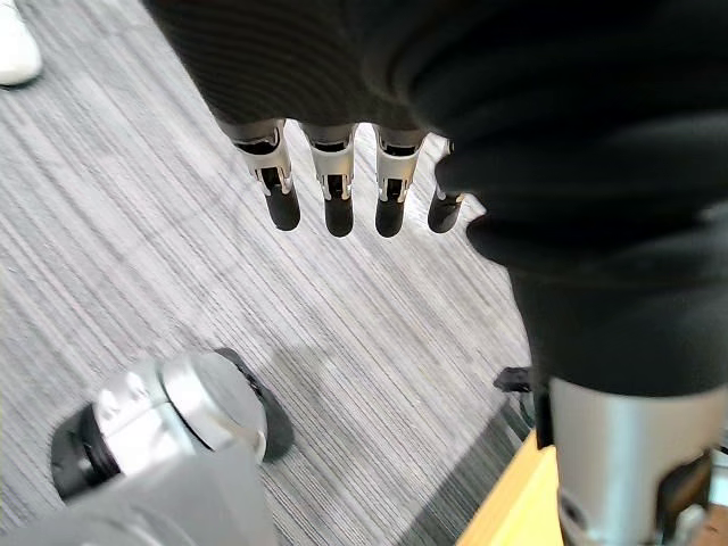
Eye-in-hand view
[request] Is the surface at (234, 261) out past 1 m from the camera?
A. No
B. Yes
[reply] A
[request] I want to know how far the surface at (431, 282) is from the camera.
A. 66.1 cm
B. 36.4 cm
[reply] A
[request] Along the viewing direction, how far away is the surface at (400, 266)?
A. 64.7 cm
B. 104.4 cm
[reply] A
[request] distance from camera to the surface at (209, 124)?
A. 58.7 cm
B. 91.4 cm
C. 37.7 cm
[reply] A
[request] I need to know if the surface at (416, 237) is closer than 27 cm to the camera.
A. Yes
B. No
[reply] B
